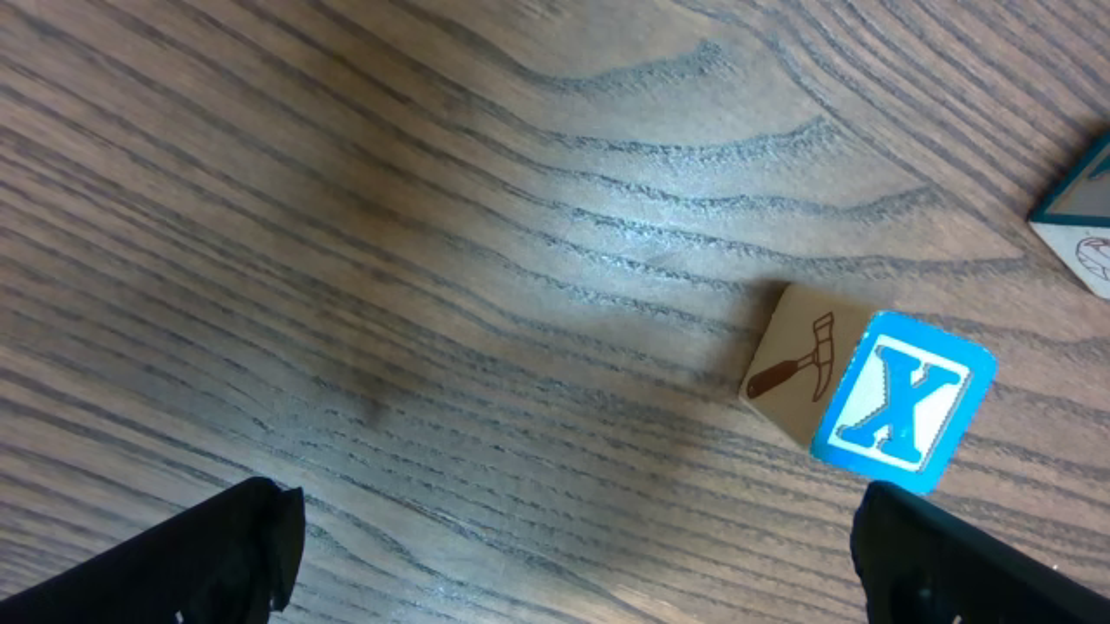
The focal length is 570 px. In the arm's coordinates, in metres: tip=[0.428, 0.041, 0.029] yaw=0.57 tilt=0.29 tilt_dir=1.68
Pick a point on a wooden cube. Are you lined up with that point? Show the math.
Wooden cube: pixel (869, 382)
Spot straight below the gripper: (531, 428)
Offset right in the picture ≈ 0.061 m
Offset up in the picture ≈ 0.019 m
Picture right, in the arm's axes = (cos(yaw), sin(yaw)) = (cos(0.57), sin(0.57)) = (0.842, 0.540)
Picture up, in the arm's axes = (-sin(yaw), cos(yaw)) = (-0.540, 0.842)
Move = offset right × picture right + offset up × picture up = 0.061 × (0.842, 0.540) + 0.019 × (-0.540, 0.842) = (0.041, 0.049) m
New position = tip + move = (0.428, 0.041) + (0.041, 0.049) = (0.469, 0.090) m
Distance to move = √(0.041² + 0.049²) = 0.064 m
Lined up (within 0.02 m)? 0.064 ≥ 0.02, so no
